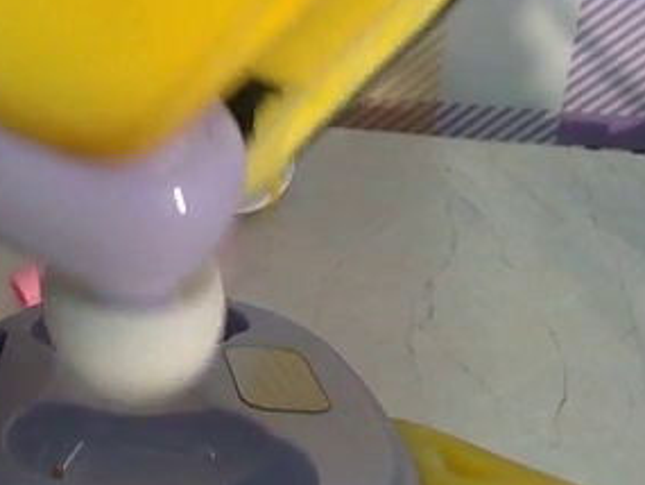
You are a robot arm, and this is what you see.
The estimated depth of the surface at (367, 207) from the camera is 0.533 m.
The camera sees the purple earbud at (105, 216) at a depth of 0.051 m.
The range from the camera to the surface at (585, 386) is 0.425 m.
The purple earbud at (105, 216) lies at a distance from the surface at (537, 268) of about 0.461 m.
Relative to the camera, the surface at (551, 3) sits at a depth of 0.632 m.
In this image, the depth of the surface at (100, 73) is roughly 0.045 m.
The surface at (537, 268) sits 0.495 m from the camera.
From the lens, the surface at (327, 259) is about 0.491 m away.
